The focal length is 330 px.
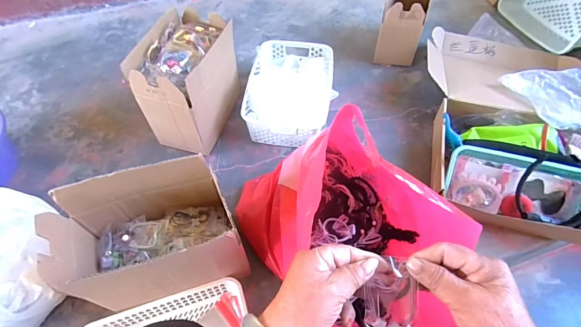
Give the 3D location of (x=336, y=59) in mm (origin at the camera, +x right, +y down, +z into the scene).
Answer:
(134, -303, 953)

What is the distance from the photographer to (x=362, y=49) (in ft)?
3.237

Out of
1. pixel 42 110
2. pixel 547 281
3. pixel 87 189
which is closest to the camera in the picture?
pixel 87 189

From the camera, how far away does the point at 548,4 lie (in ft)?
3.492

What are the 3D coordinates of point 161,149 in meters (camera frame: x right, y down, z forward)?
(-0.310, -0.033, 0.785)

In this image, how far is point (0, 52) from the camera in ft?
3.280

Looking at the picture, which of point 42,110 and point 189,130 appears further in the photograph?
point 42,110

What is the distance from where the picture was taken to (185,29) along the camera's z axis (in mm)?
731

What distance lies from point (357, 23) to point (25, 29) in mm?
1091

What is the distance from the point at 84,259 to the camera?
0.505 m

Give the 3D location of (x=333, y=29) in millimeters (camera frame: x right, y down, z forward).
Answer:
(139, -435, 1060)

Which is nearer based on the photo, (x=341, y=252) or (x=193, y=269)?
(x=341, y=252)

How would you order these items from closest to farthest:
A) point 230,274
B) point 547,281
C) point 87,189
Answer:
point 87,189, point 230,274, point 547,281

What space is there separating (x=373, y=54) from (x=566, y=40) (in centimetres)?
63.8

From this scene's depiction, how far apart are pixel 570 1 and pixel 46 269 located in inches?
57.56

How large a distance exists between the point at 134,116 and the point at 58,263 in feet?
1.620

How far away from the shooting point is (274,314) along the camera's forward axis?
27.0 centimetres

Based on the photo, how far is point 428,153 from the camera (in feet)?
2.528

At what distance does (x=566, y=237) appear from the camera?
624 mm

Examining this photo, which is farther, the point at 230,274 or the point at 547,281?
the point at 547,281

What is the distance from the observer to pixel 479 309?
25.1 cm

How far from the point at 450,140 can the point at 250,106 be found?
0.450m

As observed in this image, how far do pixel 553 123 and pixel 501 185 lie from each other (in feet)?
0.704
